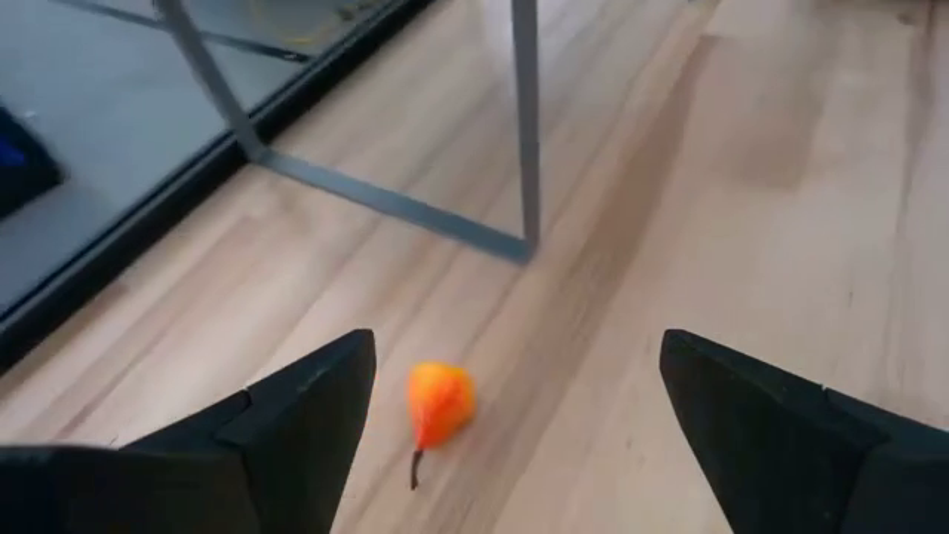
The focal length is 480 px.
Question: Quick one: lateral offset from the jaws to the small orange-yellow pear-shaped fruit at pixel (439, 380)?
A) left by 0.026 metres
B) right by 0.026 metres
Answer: A) left by 0.026 metres

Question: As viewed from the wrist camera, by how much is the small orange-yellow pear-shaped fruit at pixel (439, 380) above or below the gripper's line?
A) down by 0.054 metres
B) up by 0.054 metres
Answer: A) down by 0.054 metres

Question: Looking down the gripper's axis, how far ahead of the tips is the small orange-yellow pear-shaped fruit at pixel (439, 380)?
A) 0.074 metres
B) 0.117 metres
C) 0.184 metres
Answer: A) 0.074 metres

